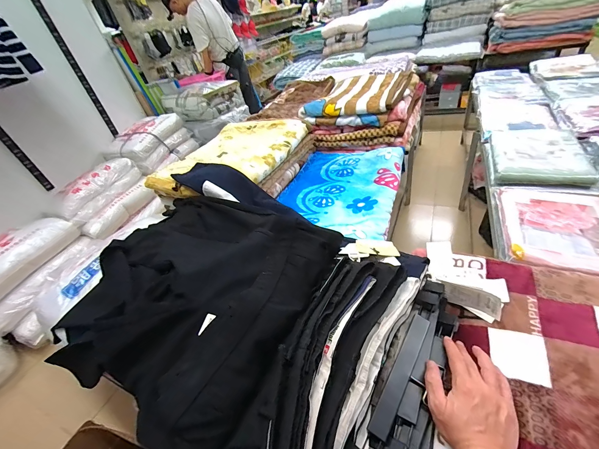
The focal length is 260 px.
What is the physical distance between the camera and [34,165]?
1818 millimetres

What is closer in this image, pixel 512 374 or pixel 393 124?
pixel 512 374

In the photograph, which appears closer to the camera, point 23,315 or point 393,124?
point 393,124

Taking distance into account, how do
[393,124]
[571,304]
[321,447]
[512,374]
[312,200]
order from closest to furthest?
[321,447] → [512,374] → [571,304] → [312,200] → [393,124]

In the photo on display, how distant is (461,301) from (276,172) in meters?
0.895

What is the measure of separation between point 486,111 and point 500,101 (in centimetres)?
17.7

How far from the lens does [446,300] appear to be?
0.532m

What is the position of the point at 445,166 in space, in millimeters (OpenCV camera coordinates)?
(1214, -483, 2197)

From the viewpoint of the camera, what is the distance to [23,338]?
152.4 centimetres

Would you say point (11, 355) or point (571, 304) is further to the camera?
point (11, 355)

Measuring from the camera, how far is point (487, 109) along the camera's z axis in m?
1.535

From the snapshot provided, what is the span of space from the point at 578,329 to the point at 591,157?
38.34 inches

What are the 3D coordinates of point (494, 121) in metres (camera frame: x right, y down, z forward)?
(1.057, -0.556, 1.432)

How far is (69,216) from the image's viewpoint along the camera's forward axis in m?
1.664

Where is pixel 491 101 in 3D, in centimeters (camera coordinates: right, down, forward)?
(116.1, -74.2, 159.8)

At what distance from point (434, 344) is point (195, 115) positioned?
94.18 inches

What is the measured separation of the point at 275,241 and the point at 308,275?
11.6 centimetres

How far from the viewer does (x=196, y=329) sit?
0.512 metres

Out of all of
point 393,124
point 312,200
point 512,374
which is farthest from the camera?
point 393,124

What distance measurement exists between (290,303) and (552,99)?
191.2cm

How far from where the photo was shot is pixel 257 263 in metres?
0.584

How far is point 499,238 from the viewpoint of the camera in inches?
31.34

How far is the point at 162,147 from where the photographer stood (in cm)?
215.9
